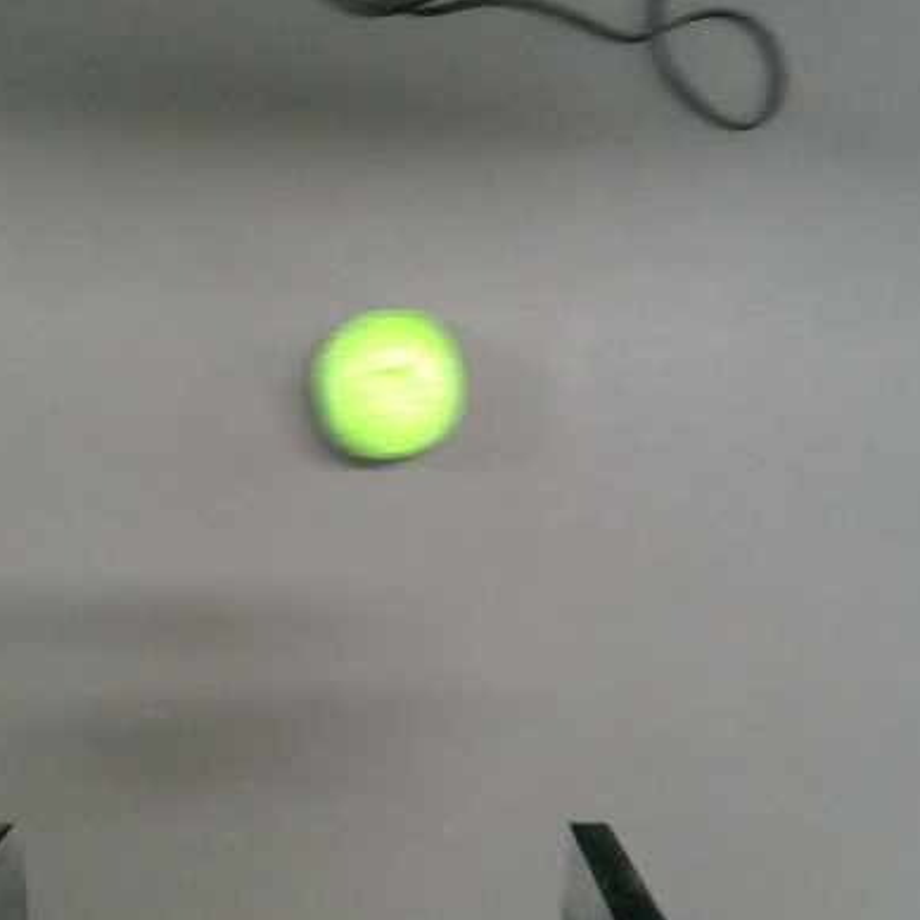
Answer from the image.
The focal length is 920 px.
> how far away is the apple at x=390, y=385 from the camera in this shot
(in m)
0.415m
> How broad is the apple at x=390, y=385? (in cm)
7.3cm
